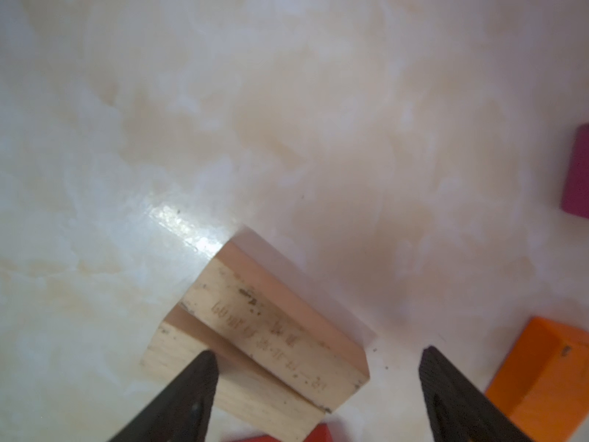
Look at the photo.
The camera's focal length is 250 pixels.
- Could you estimate how far the spot at (161,21) is from the camera (millimetres)?
- 82 millimeters
- Please tell me the depth of the spot at (447,383) as seen from the camera. [millimetres]
- 73 millimeters
- Estimate the distance between the camera and the spot at (211,46). [millimetres]
- 83 millimeters
